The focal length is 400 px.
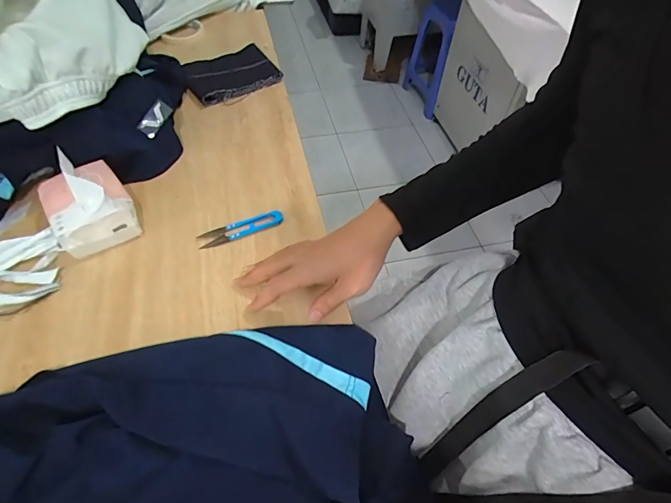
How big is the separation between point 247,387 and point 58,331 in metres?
0.24

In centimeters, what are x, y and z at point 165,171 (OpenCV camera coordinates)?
(-27.5, -12.9, 63.9)

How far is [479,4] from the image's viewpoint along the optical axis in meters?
1.23

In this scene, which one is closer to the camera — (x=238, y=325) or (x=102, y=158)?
(x=238, y=325)

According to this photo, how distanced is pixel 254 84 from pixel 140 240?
0.39 m

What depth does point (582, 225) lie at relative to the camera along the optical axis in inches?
11.68

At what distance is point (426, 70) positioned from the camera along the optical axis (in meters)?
2.16

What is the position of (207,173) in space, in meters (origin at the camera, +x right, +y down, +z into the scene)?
(-0.206, -0.126, 0.636)

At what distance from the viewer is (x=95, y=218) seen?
0.50 meters

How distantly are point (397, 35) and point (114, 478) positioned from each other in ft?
7.53

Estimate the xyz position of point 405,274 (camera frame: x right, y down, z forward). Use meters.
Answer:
(0.102, 0.034, 0.581)

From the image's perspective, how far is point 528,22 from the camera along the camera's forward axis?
42.75 inches

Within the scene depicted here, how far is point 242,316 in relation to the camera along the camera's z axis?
0.48 meters

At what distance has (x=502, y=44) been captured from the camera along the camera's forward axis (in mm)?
1154

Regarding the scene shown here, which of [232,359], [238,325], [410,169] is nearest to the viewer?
[232,359]

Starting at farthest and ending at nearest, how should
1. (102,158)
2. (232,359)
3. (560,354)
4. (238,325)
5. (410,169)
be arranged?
(410,169), (102,158), (238,325), (232,359), (560,354)

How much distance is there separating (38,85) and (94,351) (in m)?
0.35

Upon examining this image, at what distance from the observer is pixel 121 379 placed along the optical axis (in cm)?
40.3

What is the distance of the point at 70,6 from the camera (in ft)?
1.86

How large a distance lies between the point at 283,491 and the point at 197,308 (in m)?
0.23

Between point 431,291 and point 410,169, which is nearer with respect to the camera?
point 431,291

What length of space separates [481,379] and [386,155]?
5.864 feet

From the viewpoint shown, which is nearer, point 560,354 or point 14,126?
point 560,354
